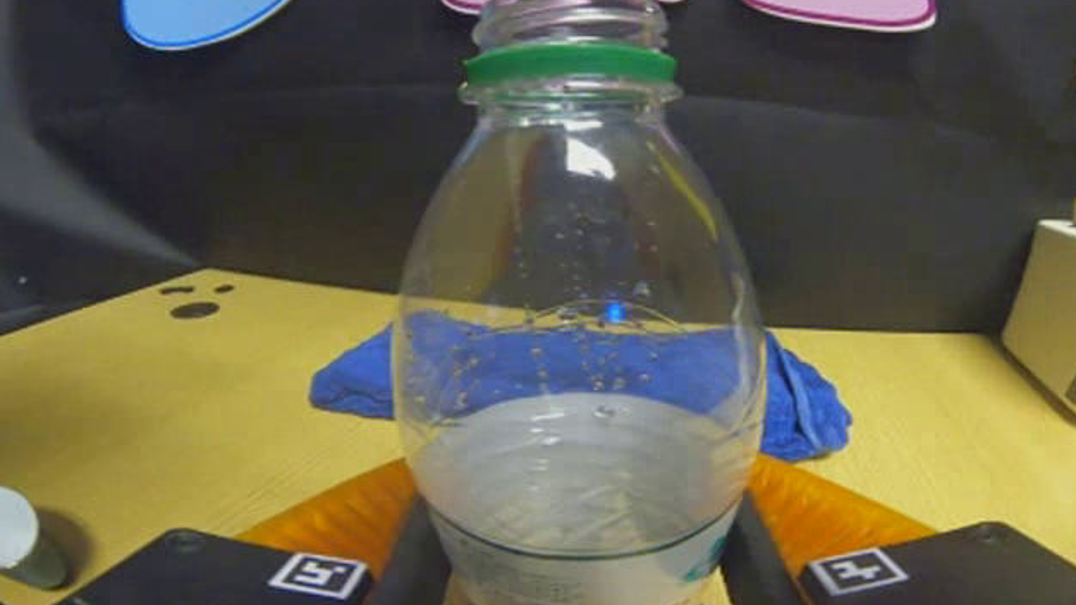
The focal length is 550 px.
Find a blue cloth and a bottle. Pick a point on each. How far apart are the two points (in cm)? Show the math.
Blue cloth: at (688, 373), depth ≈ 8.0 cm
Bottle: at (581, 378), depth ≈ 7.8 cm
Gap across the image ≈ 1.6 cm
Depth gap = 8.0 - 7.8 = 0.2 cm
Total distance = √(gap across the image² + depth gap²) = √(1.6² + 0.2²) = 1.6 cm
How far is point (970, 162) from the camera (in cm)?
37.2
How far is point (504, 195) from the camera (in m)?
0.081
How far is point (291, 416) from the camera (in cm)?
30.6
